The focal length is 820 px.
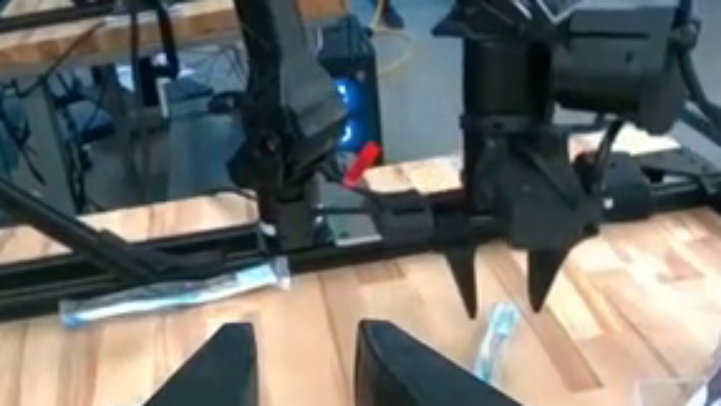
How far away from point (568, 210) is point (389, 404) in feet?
1.476

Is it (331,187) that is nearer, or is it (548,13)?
(548,13)

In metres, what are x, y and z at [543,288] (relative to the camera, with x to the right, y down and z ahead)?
(0.126, 0.061, 0.602)

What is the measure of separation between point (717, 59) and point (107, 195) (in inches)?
95.82

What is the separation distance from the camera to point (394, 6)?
4.542 metres

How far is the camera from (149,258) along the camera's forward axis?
27.37 inches

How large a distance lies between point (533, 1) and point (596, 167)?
0.375 ft

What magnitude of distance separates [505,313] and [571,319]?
0.048 m

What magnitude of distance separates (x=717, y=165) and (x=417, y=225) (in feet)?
1.220

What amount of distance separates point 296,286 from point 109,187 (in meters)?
2.148

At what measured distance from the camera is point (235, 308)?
0.677 m

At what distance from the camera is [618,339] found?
0.609 meters

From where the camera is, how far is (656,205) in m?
0.761

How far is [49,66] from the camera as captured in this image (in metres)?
1.600

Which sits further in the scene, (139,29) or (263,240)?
(139,29)

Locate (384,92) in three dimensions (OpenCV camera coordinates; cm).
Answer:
(8.5, -45.9, 347.8)

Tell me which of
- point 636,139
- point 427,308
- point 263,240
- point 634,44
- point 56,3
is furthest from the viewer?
point 56,3

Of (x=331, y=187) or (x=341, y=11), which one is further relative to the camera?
(x=341, y=11)

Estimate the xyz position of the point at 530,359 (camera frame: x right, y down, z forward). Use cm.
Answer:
(11.6, 11.0, 59.5)

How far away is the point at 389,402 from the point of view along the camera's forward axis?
9.6 cm

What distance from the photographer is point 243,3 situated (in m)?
0.637

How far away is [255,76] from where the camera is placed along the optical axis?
659 mm

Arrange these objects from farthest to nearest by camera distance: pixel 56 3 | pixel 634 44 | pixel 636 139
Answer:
1. pixel 56 3
2. pixel 636 139
3. pixel 634 44
